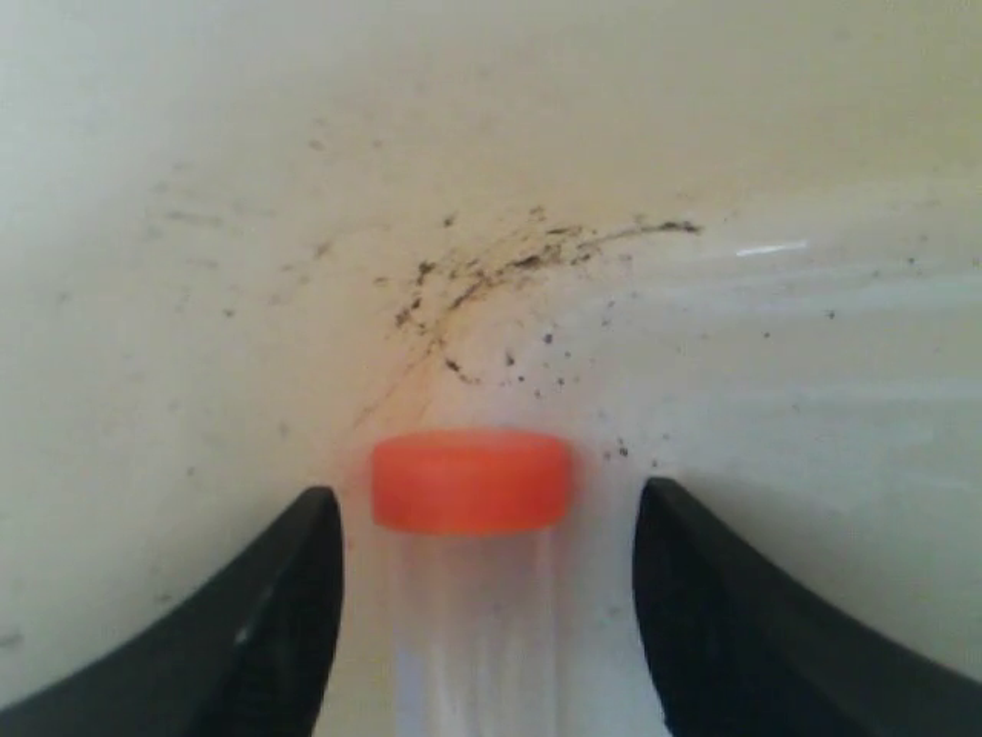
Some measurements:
What side-to-side motion aligns the claw with the orange cap?
Answer: Left by 0.7 cm.
the move, not forward, that aims the claw at the wall-hugging tube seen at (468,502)?
Answer: Left by 0.2 cm / up by 1.1 cm.
To aim the TCP right at the orange cap, is that up or down in the image?
a) up b) down
Answer: a
